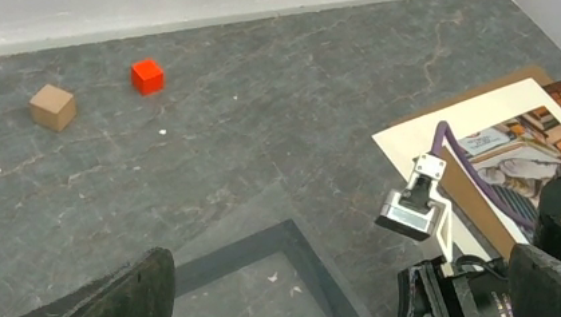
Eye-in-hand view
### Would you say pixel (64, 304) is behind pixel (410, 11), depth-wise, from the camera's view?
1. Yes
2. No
2. No

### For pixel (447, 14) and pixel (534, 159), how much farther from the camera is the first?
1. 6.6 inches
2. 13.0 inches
1. 6.6 inches

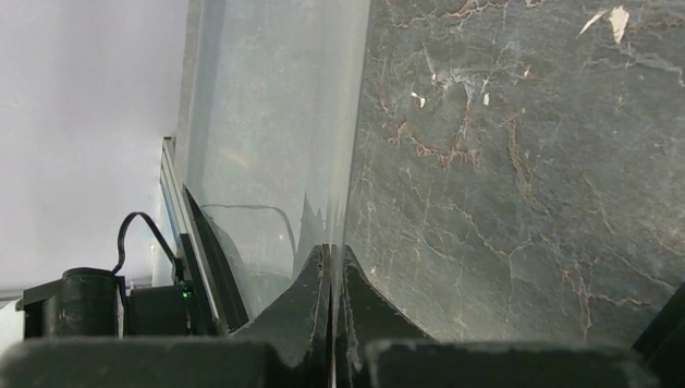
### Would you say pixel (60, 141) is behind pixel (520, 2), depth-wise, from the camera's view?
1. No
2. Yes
2. Yes

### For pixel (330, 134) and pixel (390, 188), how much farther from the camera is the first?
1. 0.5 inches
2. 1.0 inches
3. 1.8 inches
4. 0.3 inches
3. 1.8 inches

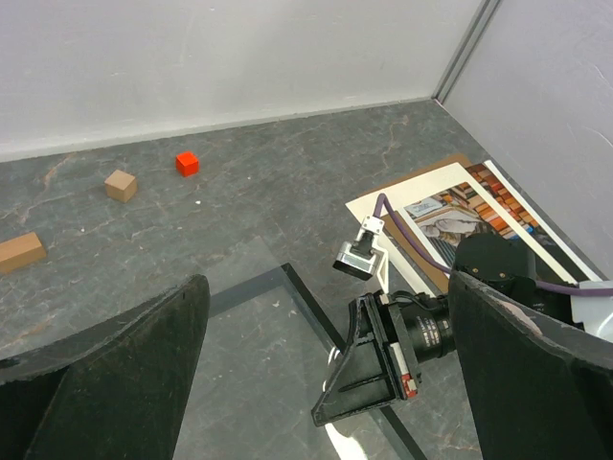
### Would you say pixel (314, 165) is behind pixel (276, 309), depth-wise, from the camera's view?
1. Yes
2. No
1. Yes

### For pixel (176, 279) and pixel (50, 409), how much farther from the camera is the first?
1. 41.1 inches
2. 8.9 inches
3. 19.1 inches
3. 19.1 inches

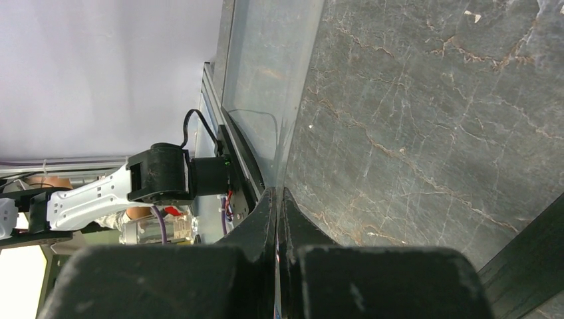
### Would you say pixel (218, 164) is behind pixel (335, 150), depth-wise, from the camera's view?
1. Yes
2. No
1. Yes

